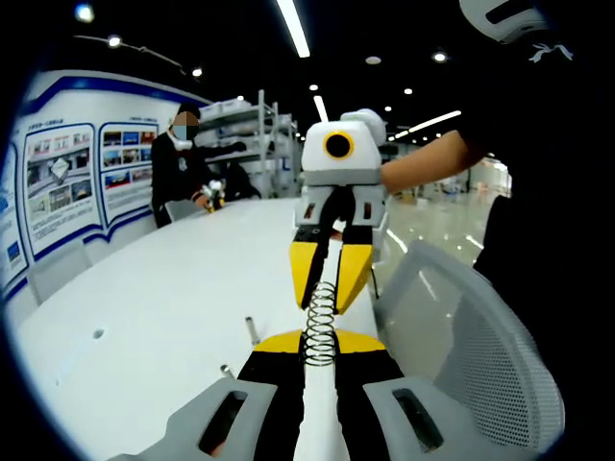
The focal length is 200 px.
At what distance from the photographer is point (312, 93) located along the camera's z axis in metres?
3.946

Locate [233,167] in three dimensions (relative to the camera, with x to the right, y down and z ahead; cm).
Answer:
(-96.7, -82.8, 226.2)

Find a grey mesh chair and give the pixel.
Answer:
[480, 356]

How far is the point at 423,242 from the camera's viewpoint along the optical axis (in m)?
0.328

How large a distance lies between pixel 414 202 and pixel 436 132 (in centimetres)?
270.8

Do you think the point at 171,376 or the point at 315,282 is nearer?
the point at 315,282

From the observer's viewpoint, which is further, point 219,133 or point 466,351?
point 219,133

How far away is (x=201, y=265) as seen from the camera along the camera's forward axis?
0.584 m

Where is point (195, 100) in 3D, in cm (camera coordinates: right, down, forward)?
(-199.2, -228.9, 246.0)

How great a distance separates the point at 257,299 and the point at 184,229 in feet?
2.818

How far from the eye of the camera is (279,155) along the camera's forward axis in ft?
9.813

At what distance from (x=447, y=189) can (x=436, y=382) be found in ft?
20.328

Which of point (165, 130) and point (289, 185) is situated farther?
point (289, 185)

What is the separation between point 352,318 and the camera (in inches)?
14.38

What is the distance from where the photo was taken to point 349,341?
88 mm

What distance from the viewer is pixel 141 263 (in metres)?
0.583

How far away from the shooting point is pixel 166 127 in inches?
78.91

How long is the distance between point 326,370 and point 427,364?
150 millimetres

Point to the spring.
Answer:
[324,301]
